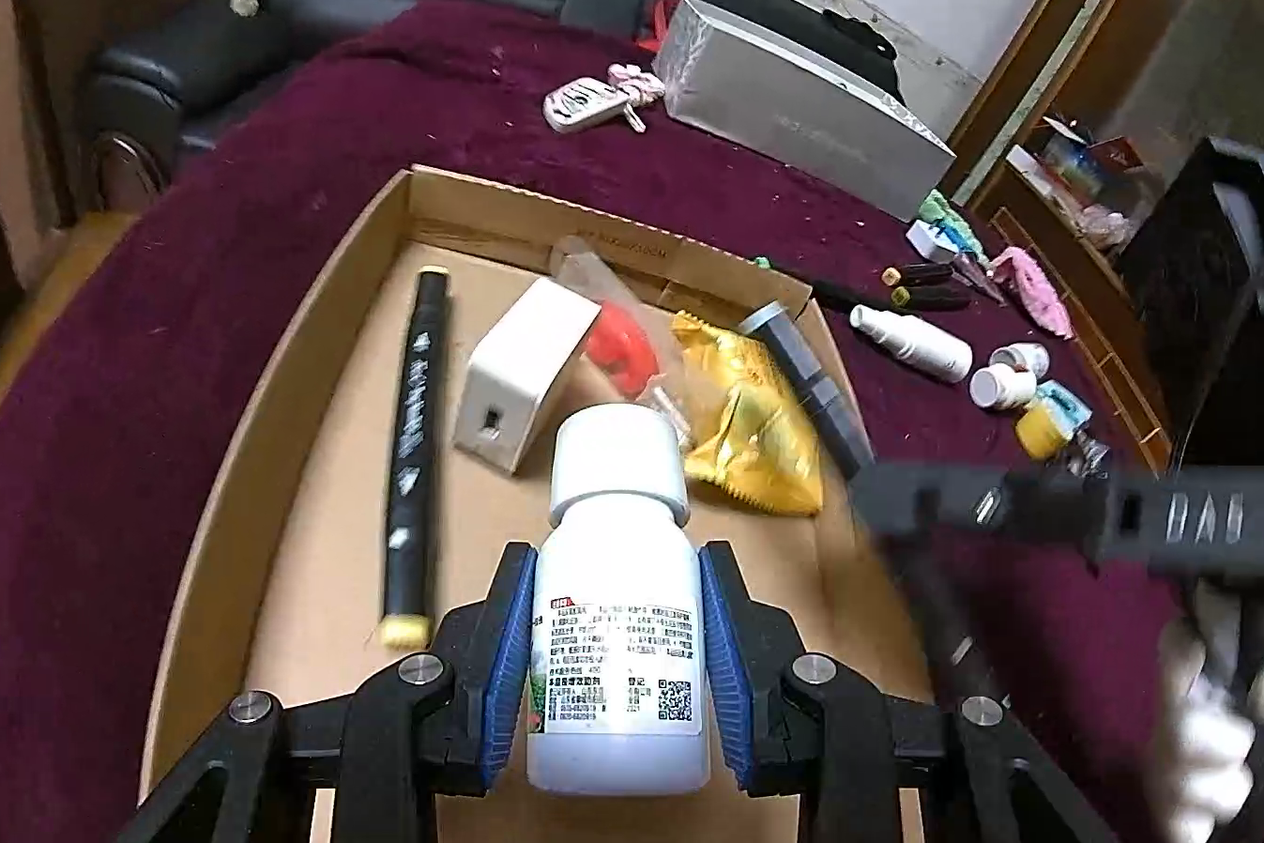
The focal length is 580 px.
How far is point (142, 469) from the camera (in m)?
0.13
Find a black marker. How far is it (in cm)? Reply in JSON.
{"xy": [418, 401], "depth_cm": 17.3}
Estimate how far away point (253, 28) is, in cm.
88.4
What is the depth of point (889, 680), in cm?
16.2
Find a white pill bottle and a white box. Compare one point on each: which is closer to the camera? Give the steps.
White pill bottle: at (616, 718), depth ≈ 8.1 cm
White box: at (737, 79), depth ≈ 42.3 cm
Comparison: 8.1 < 42.3
Answer: white pill bottle
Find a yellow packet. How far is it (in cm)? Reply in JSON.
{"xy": [752, 430], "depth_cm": 20.3}
